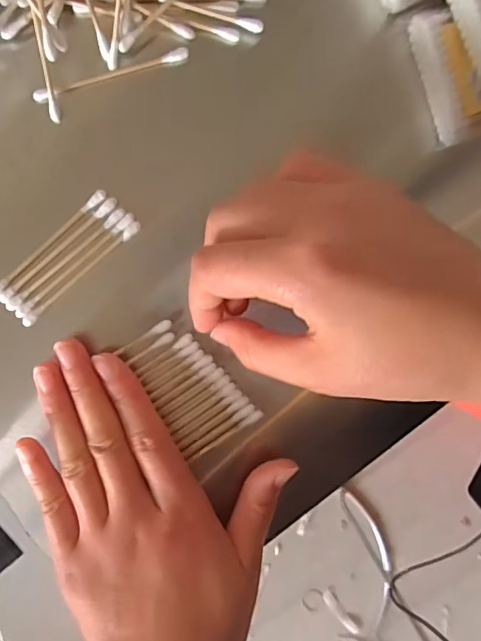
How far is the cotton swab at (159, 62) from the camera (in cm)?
24.3
